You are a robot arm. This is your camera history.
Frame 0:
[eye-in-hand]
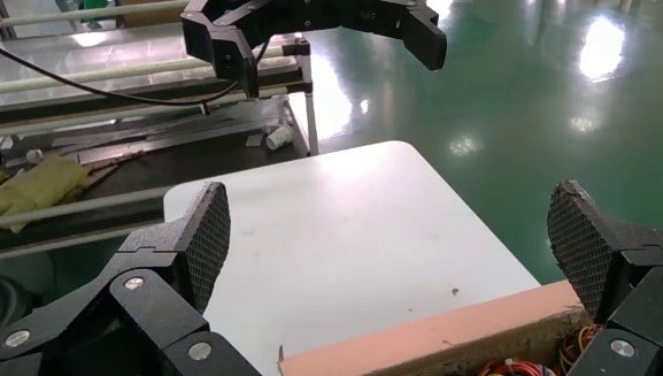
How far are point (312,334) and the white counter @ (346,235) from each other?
0.231 metres
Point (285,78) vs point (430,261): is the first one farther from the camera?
yes
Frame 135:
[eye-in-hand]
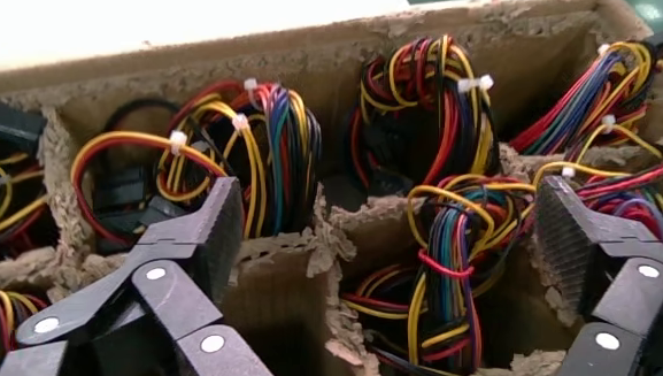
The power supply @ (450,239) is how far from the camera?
0.179 metres
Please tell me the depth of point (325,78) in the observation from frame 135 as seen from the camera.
0.249 metres
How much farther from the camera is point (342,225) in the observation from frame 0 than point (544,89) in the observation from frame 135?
0.660 metres
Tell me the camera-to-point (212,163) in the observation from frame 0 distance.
1.794 metres
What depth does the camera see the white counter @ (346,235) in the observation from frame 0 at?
0.938 metres
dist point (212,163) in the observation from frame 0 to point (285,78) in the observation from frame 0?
0.535 metres
